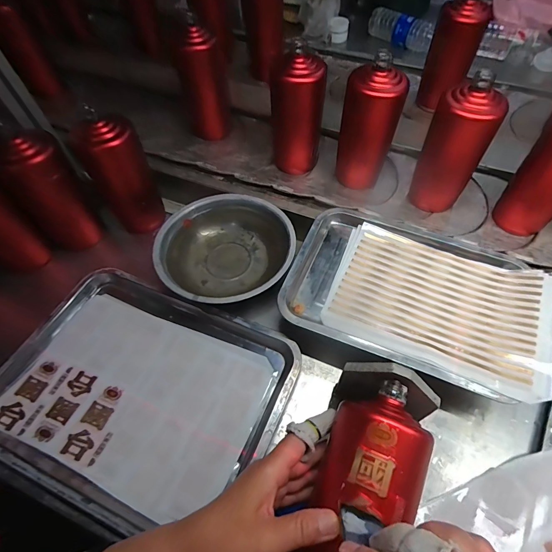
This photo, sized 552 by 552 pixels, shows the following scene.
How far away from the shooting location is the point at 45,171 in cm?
47.8

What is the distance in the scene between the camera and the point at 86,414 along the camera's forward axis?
403mm

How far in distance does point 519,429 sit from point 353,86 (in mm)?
499

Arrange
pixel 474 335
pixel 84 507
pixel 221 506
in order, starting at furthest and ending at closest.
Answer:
pixel 474 335, pixel 84 507, pixel 221 506

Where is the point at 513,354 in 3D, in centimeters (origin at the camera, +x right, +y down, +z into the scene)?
(27.3, 9.0, 36.9)

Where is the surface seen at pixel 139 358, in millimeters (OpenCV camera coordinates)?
(-181, 110, 444)

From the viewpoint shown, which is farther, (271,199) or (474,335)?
(271,199)

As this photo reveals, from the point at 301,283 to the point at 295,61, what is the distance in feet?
1.054

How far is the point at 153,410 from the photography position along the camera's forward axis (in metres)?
0.411

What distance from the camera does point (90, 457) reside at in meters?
0.378

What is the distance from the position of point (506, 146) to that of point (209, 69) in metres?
0.571

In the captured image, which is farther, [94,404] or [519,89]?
[519,89]

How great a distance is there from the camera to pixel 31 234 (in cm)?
63.6

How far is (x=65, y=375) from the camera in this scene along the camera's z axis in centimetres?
43.2

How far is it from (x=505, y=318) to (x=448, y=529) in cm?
28.9

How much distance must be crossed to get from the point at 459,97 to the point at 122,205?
20.22 inches

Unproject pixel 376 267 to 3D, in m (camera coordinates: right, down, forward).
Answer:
(0.141, -0.011, 0.459)

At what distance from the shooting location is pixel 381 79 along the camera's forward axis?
45.8cm

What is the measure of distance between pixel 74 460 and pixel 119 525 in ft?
0.310

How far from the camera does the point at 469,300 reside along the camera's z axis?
41.9cm

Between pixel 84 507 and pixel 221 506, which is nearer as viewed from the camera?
pixel 221 506

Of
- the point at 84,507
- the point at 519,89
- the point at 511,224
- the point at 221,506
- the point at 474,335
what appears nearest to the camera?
the point at 221,506

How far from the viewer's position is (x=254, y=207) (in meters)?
0.543
